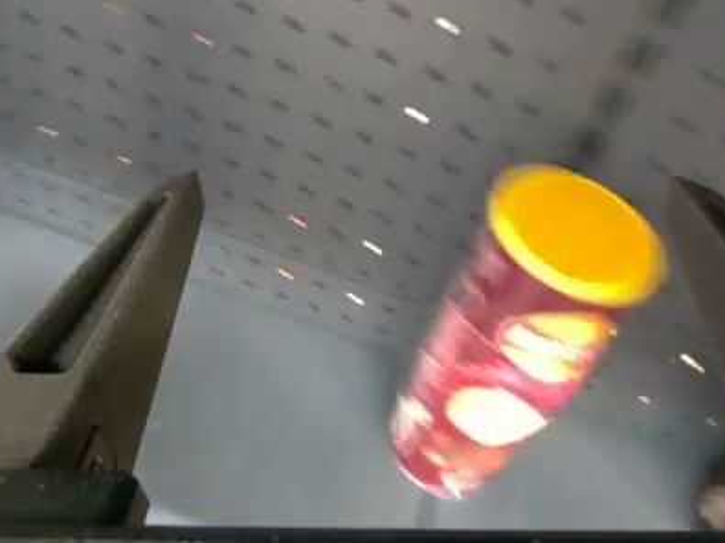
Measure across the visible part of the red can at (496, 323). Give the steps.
Physical span ≈ 7.8 cm
Edges: (449, 287), (577, 386)
Span in pixels = √((577 − 449)² + (386 − 287)²) = 162 px
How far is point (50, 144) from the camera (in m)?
0.398
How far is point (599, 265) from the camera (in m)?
0.255
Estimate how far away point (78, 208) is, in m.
0.429
